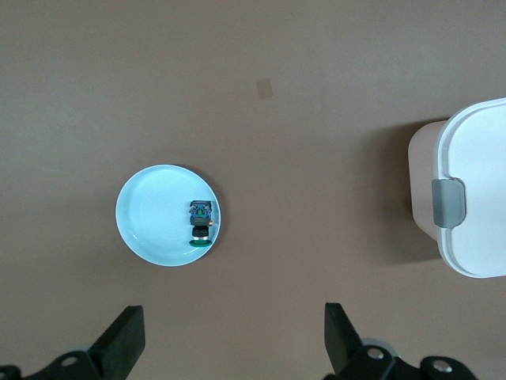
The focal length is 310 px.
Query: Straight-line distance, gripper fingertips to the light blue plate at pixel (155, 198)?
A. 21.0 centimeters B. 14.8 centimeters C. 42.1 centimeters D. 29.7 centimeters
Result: C
